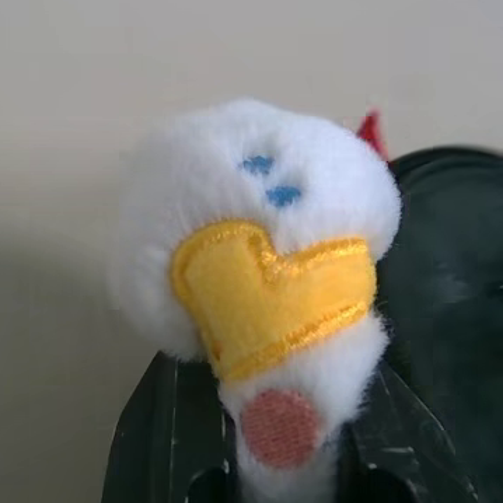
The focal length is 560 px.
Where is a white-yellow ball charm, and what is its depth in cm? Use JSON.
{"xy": [252, 240], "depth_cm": 6.4}
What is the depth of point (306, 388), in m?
0.061
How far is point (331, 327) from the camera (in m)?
0.063
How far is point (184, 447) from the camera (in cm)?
6.2
